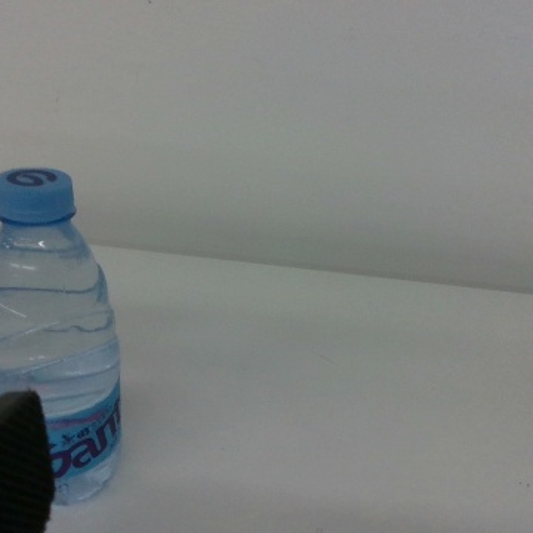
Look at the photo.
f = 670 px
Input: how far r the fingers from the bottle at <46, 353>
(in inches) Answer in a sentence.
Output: From the end effector fingertips to the bottle at <46, 353> it is 7.9 inches.
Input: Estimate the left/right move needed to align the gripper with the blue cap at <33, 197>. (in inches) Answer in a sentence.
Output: The side offset from the fingertips to the blue cap at <33, 197> works out to 4.0 inches left.
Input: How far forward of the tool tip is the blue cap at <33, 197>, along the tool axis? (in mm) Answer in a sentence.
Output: In the pointing direction, the distance still to close between the jaws and the blue cap at <33, 197> is 161 millimetres.
